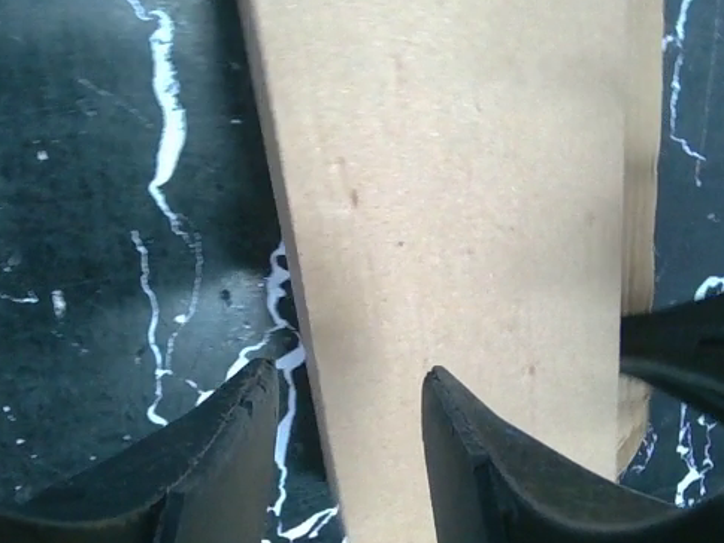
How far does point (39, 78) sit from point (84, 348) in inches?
3.20

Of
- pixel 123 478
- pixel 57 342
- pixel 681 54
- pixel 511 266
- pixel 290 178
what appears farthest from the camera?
pixel 681 54

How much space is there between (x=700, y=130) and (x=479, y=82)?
5.65 inches

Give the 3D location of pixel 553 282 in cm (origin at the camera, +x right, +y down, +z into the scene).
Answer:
(5.3, 0.3, 18.0)

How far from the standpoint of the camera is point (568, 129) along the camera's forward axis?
0.166m

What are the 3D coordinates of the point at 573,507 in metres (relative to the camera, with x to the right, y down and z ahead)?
(0.023, 0.026, 0.069)

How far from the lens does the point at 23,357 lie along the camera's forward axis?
19.7 cm

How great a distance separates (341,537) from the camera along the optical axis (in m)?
0.259

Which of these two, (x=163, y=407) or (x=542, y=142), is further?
(x=163, y=407)

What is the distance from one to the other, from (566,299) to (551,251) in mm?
16

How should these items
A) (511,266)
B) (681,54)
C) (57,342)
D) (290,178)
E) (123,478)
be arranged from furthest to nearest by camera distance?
(681,54) > (57,342) > (511,266) > (290,178) > (123,478)

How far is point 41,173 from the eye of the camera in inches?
7.26

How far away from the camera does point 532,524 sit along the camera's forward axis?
0.061m

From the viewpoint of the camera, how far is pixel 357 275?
0.540ft

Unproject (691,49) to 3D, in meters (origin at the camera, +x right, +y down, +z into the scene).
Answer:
(0.123, -0.082, 0.242)

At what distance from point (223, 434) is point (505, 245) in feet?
0.331

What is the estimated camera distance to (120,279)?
20.0cm

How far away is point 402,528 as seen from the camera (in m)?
0.194

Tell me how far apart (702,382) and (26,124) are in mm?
211

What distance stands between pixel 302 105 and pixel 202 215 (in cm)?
6.9

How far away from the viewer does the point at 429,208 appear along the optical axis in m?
0.164

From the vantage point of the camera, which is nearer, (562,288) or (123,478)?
(123,478)

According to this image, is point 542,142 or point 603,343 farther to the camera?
point 603,343
